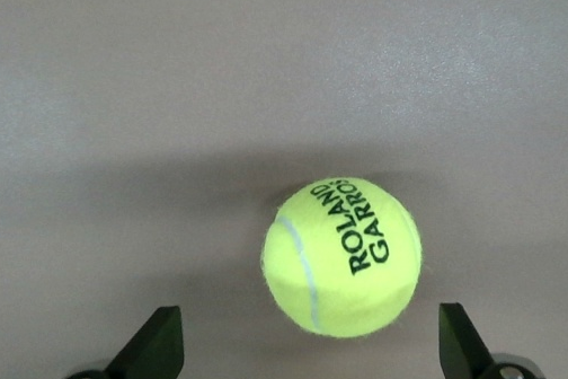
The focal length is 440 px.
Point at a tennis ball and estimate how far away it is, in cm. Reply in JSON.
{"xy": [343, 250], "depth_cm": 16.3}
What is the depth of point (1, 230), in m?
0.223
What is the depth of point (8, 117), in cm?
21.8
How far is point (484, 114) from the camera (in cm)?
21.6
